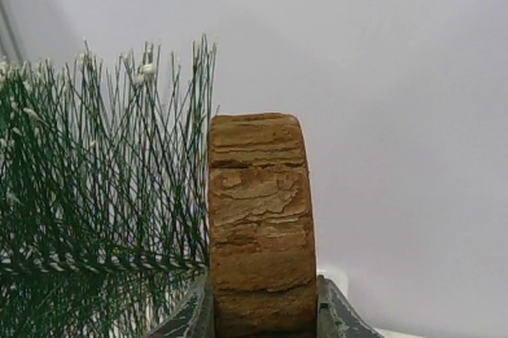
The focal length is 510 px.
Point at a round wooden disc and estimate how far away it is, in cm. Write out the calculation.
Pixel: (263, 255)
Edge pixels: (210, 255), (313, 251)
Size in the image = sqrt((313 - 210)**2 + (255 - 251)**2) = 103 px
True size ~ 2.5 cm
Depth = focal length * true size / size in the image = 510 * 2.5 / 103 = 12.4 cm
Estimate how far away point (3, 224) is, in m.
0.157
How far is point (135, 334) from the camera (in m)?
0.167
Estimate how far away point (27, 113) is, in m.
0.153
